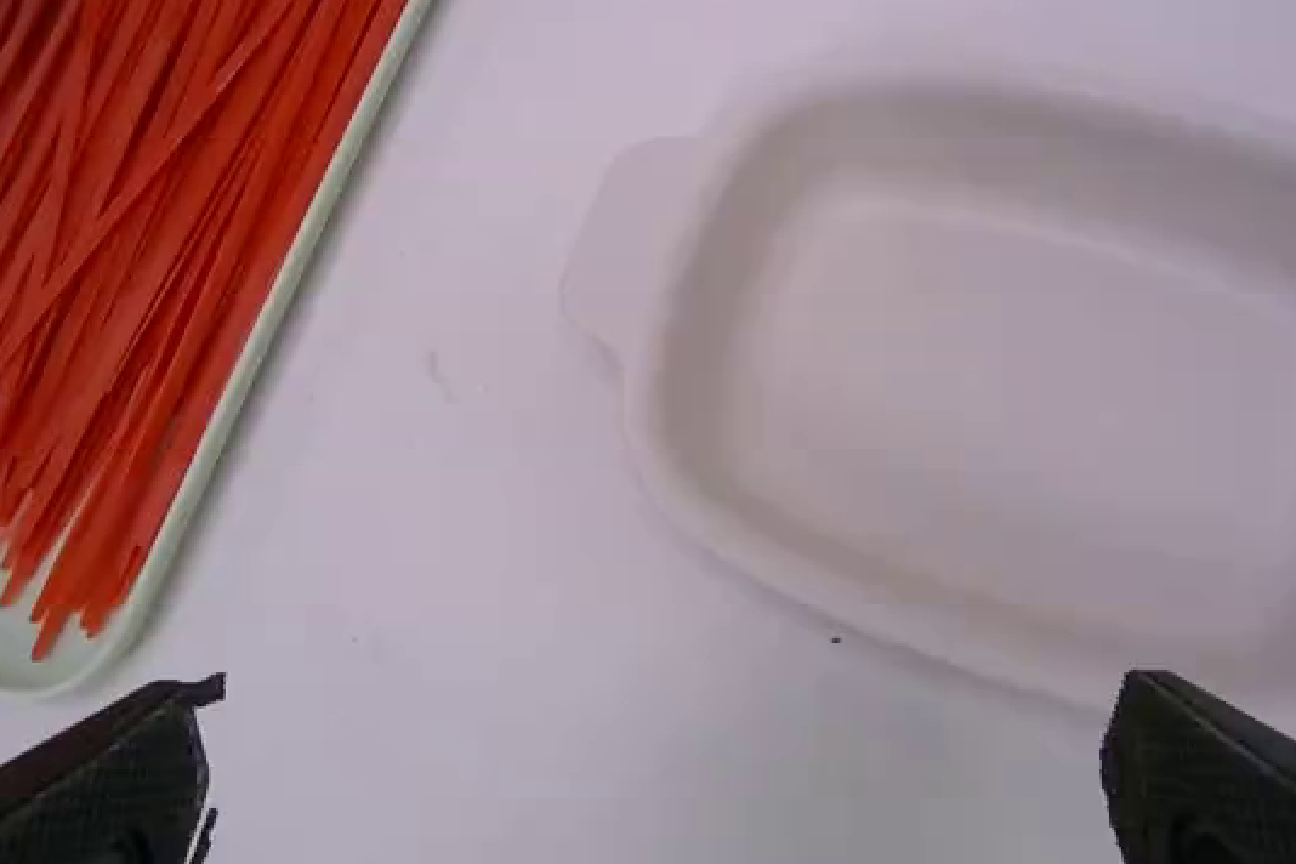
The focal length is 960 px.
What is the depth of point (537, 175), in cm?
30.3
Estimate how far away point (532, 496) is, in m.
0.275
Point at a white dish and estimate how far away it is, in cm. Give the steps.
Position in the image: (1037, 382)
Endpoints: (969, 670), (1055, 94)
Span in pixels = sqrt((1055 - 969)^2 + (670 - 94)^2) = 582 px
Actual span ≈ 14.4 cm
Distance = focal length * actual span / span in pixels = 960 * 14.4 / 582 = 23.8 cm
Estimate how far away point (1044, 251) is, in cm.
26.5
